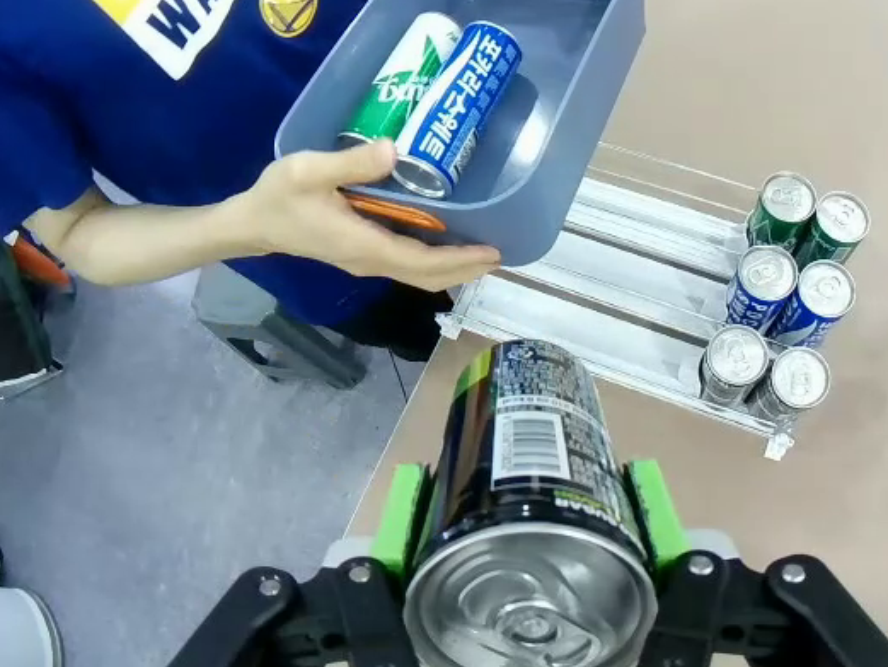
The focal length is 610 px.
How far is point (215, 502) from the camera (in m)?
1.517
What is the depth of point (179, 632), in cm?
137.3
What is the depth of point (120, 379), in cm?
170.4
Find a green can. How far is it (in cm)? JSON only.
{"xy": [396, 79], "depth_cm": 44.9}
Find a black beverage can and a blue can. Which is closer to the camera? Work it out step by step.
Black beverage can: pixel (529, 452), depth ≈ 12.5 cm
Blue can: pixel (464, 99), depth ≈ 43.0 cm
Depths: 12.5 < 43.0
Answer: black beverage can
